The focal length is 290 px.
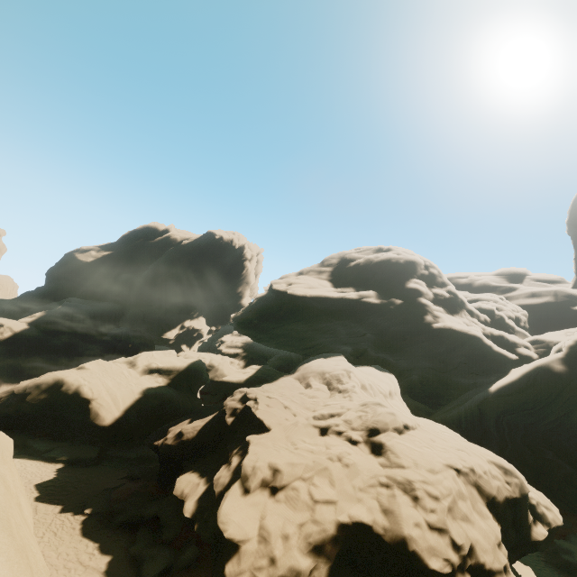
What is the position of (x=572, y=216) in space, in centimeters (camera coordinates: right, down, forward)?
(5398, -1360, 5475)

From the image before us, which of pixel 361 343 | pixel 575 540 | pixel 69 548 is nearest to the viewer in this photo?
pixel 69 548

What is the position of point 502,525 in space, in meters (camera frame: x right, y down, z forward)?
(9.19, 10.16, 12.38)

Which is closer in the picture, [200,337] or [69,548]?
[69,548]

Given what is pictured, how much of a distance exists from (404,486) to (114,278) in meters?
64.8

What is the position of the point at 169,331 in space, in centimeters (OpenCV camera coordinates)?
(-2148, 776, 5228)

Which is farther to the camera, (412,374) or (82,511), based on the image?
(412,374)

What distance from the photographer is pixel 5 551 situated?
2.89 metres

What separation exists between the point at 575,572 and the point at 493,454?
13.0 metres

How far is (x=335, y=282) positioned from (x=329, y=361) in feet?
47.5

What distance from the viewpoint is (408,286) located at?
34469mm

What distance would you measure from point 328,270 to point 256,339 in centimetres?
1267

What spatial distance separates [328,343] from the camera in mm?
36625

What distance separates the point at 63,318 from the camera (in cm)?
4631

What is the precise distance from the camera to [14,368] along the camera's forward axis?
37.4 metres

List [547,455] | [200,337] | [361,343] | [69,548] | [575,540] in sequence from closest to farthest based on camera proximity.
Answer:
[69,548] < [575,540] < [547,455] < [361,343] < [200,337]

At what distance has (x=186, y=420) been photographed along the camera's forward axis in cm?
1895

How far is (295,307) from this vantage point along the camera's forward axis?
100 ft

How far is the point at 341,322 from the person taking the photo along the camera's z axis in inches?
1265

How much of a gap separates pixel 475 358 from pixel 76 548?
126ft

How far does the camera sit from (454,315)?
3684 cm

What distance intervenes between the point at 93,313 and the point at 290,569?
2105 inches

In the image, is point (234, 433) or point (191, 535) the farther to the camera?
point (234, 433)
